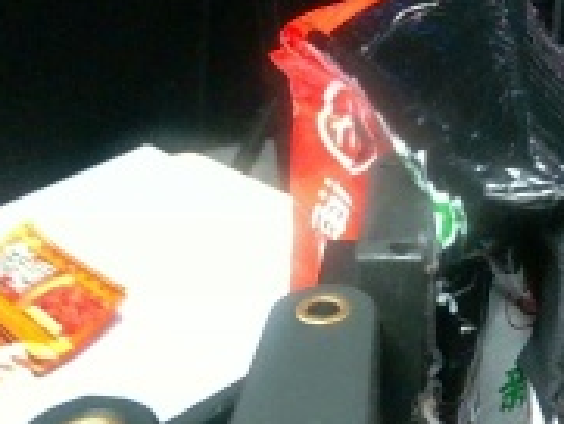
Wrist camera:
I'd like the distance from the camera to the spot at pixel (478, 144). Approximately 0.09 metres.
Is the spot at pixel (487, 385) out past 0.2 metres from the camera? (yes/no) No.
Report the point-to-point distance between the spot at pixel (478, 144) and the crumpled foil at (481, 113). Approximately 0.01 metres.
